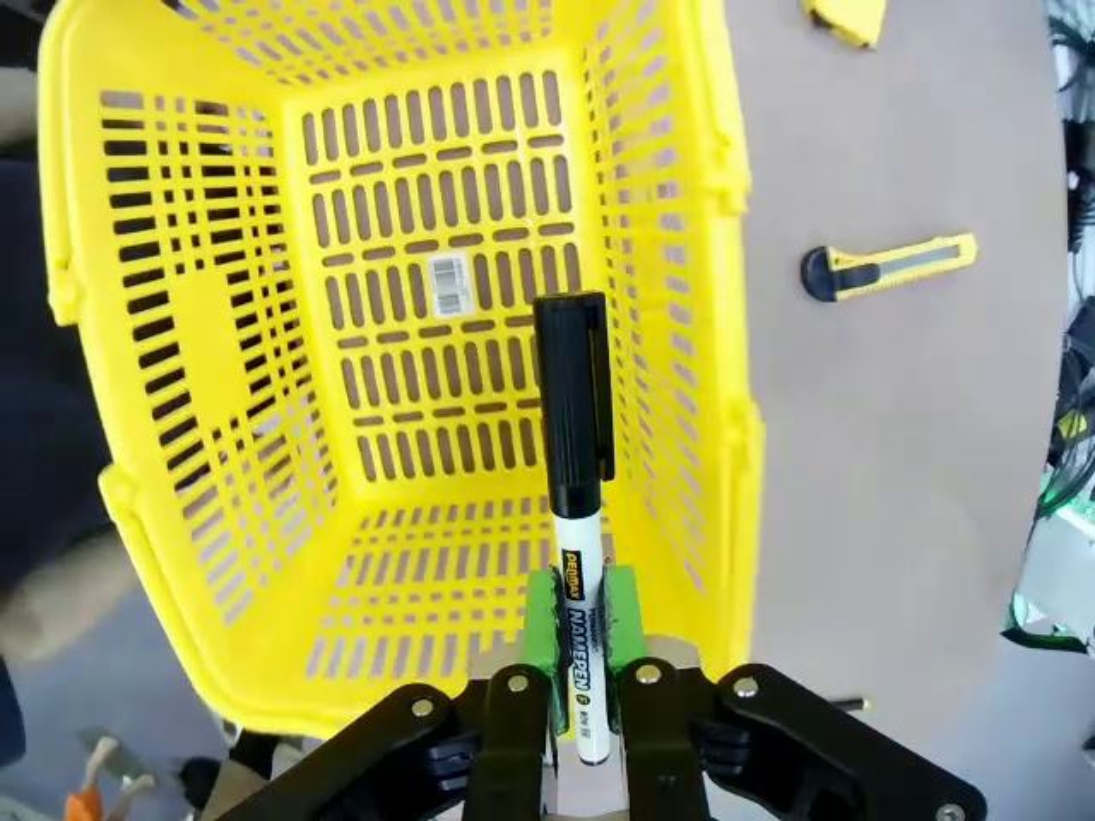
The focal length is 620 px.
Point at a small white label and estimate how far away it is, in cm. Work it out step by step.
Pixel: (447, 265)
Endpoints: (447, 253), (454, 316)
Size in pixels = sqrt((454 - 447)^2 + (316 - 253)^2) = 63 px
Physical size ≈ 3.9 cm
Distance from the camera = focal length * physical size / size in pixels = 620 * 3.9 / 63 = 38.4 cm
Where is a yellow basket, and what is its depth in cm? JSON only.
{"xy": [313, 206], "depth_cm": 35.7}
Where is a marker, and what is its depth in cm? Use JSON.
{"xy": [572, 324], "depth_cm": 12.3}
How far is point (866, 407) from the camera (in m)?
0.403
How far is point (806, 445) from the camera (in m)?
0.412
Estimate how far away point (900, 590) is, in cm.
45.5
